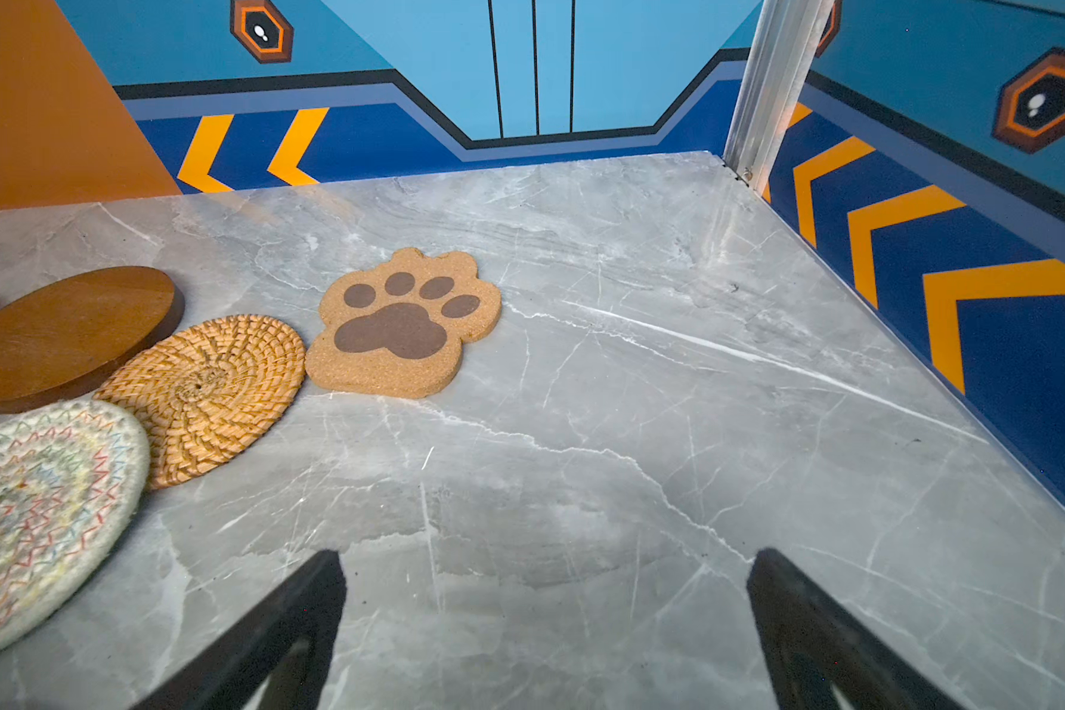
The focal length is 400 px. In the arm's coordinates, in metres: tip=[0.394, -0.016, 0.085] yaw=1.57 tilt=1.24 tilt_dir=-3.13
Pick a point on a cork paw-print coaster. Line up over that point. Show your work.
Cork paw-print coaster: at (402, 326)
Going straight down, the gripper lands at: (550, 640)
Gap right in the picture ≈ -0.091 m
Gap up in the picture ≈ 0.152 m
Picture right, in the arm's axes = (cos(yaw), sin(yaw)) = (cos(1.57), sin(1.57)) = (0.001, 1.000)
Picture up, in the arm's axes = (-sin(yaw), cos(yaw)) = (-1.000, 0.001)
Move = gap right · picture right + gap up · picture up = -0.091 · (0.001, 1.000) + 0.152 · (-1.000, 0.001) = (-0.152, -0.091) m
Goal = tip + move = (0.394, -0.016) + (-0.152, -0.091) = (0.242, -0.107) m
Distance to move = √((-0.152)² + (-0.091)²) = 0.177 m
Lined up before moving (within 0.02 m)? 0.177 ≥ 0.02, so no
